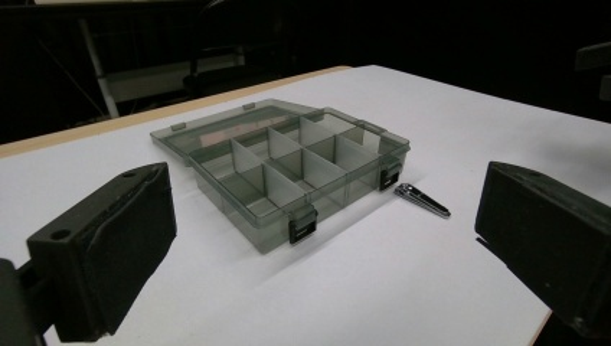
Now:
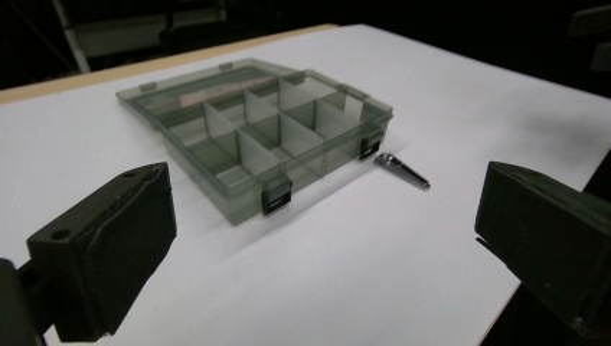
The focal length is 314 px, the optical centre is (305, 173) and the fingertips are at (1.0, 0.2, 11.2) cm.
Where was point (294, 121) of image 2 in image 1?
[316, 155]
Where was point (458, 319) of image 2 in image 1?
out of view
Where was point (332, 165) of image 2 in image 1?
[353, 195]
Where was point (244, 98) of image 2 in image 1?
[268, 135]
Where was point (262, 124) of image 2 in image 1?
[286, 159]
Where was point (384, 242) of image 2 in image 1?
[407, 270]
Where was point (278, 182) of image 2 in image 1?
[305, 212]
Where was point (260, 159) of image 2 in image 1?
[285, 190]
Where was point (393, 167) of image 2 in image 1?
[413, 197]
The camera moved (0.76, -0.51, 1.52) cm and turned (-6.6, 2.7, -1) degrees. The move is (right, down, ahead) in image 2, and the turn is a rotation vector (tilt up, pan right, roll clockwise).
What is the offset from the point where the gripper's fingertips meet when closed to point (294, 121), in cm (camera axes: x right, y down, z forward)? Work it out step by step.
Same point in image 1: (316, 155)
Lens distortion: small
Corrected for the turn = (316, 155) rotated by (6.6, -2.7, 1) degrees = (302, 118)
Shift in x = 302 − 294 = 8 px, too small to triangulate
Depth ≈ 29.1 cm
Right of the camera = (x − centre x) × depth / focal length = (294 − 305) × 29.1 / 314 = -1.0 cm
Down from the camera = (y − centre y) × depth / focal length = (121 − 173) × 29.1 / 314 = -4.8 cm
From the fingertips = (right, down, depth) − fingertips = (-1.0, -4.8, 29.1) − (1.0, 0.2, 11.2) = (-2.0, -5.0, 17.9) cm
Between the fingers? no
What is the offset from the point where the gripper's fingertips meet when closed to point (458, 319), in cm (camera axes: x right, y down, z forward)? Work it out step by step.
Same point in image 1: out of view, so can't triangulate
Depth ≈ 19.7 cm
Right of the camera ≈ 9.7 cm
Down from the camera ≈ 9.3 cm
From the fingertips = (right, down, depth) − fingertips = (9.7, 9.3, 19.7) − (1.0, 0.2, 11.2) = (8.7, 9.1, 8.5) cm
Between the fingers? no
